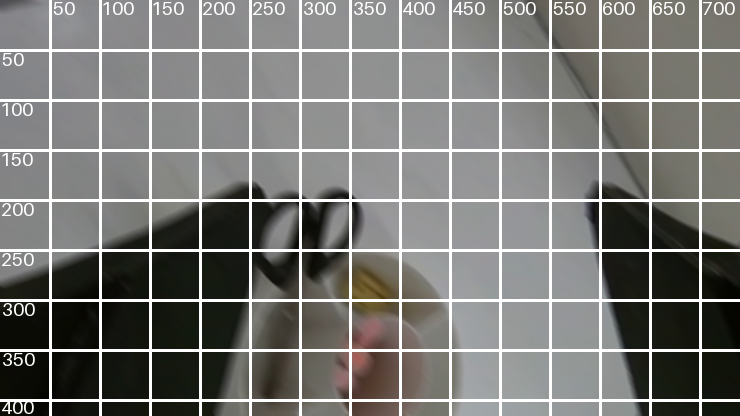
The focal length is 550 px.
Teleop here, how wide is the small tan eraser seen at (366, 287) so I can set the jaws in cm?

The breadth of the small tan eraser seen at (366, 287) is about 3.5 cm.

